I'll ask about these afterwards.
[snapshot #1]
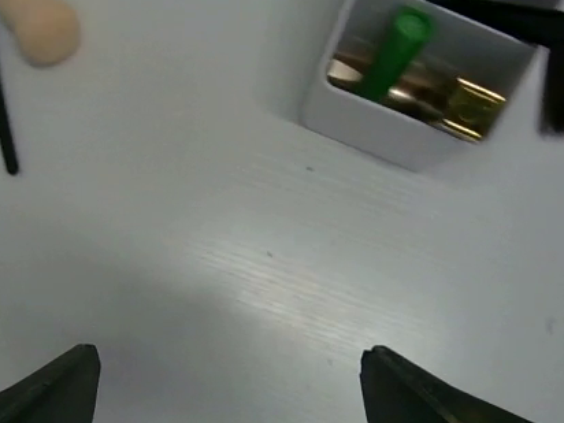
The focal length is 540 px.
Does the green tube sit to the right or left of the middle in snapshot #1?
Right
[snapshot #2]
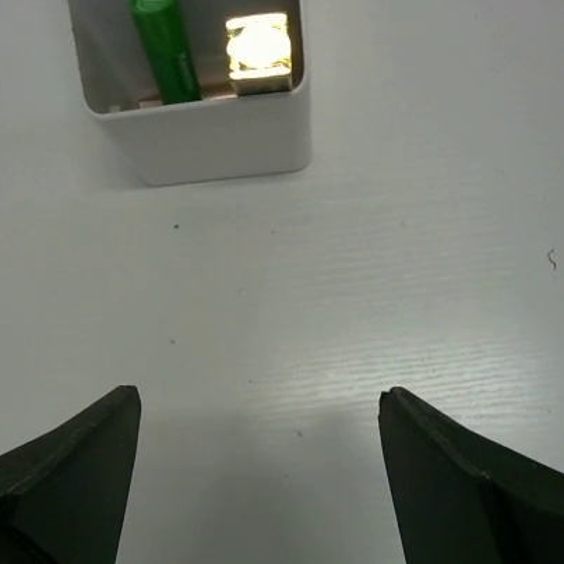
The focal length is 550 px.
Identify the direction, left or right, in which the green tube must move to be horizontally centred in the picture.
Right
